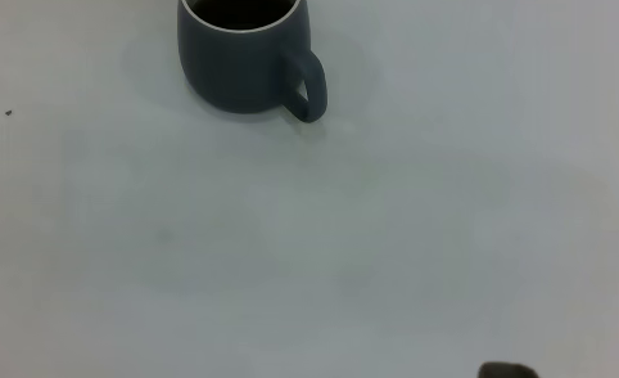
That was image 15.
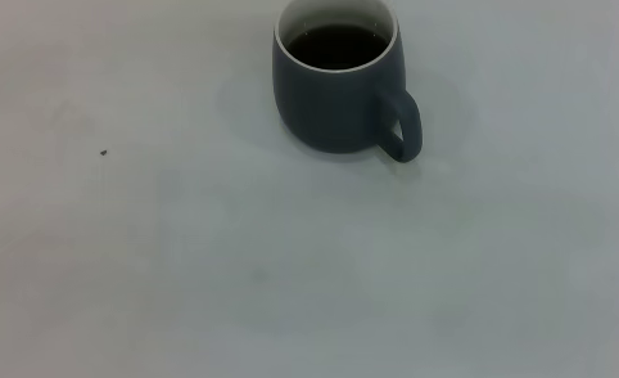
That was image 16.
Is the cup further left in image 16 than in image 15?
no

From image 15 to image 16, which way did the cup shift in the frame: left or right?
right

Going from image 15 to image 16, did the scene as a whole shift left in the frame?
no

